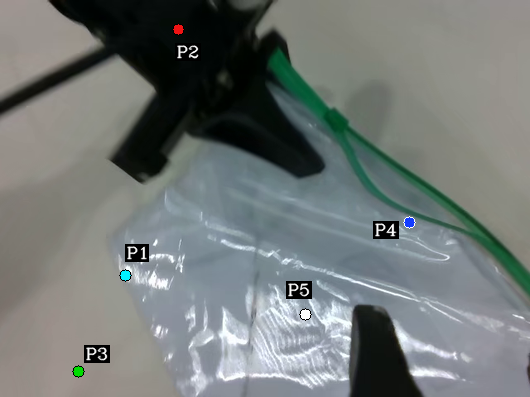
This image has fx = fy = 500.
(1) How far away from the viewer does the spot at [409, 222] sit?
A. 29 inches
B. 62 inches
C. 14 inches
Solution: C
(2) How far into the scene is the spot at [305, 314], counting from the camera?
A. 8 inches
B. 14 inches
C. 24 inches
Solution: B
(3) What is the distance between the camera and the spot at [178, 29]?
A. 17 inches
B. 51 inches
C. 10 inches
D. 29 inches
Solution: C
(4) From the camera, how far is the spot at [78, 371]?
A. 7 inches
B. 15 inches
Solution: B
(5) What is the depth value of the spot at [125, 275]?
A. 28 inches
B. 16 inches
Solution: B
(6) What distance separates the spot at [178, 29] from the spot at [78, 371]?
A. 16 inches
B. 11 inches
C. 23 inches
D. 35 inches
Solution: B
